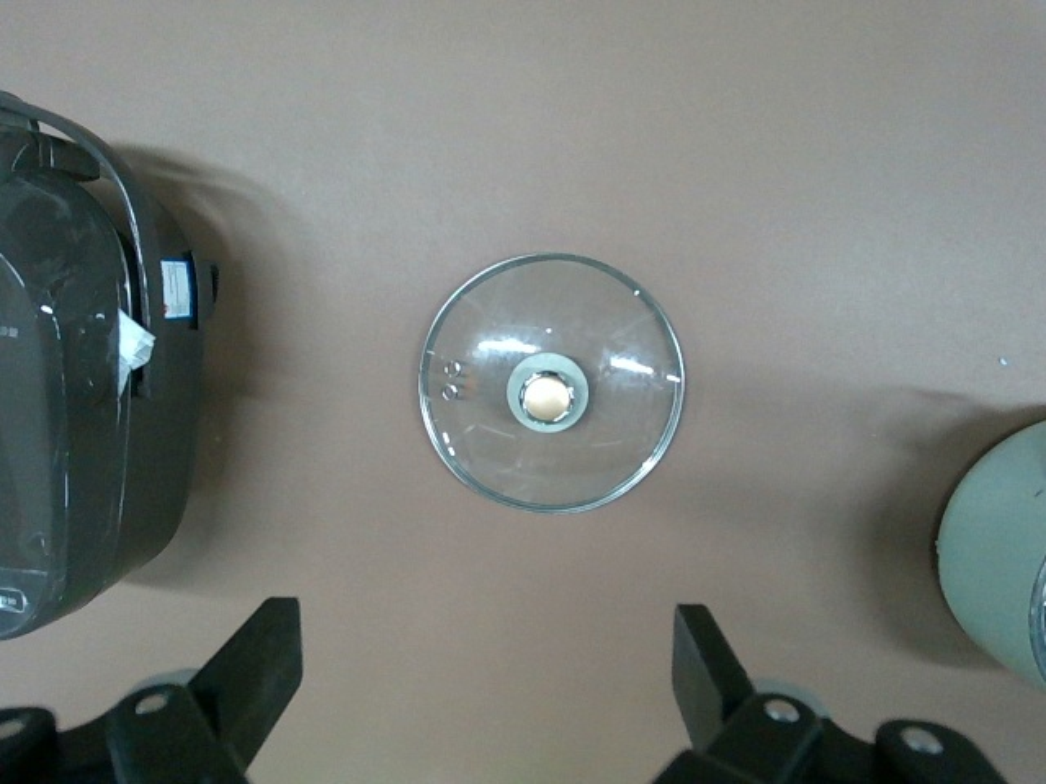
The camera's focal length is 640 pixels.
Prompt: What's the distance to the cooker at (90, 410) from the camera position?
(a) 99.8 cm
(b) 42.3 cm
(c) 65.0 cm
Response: b

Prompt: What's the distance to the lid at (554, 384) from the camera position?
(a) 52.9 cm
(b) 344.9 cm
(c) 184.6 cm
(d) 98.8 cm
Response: a

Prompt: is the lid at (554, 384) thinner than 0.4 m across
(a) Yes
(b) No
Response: a

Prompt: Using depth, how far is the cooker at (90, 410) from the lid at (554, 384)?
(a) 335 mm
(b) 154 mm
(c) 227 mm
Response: a

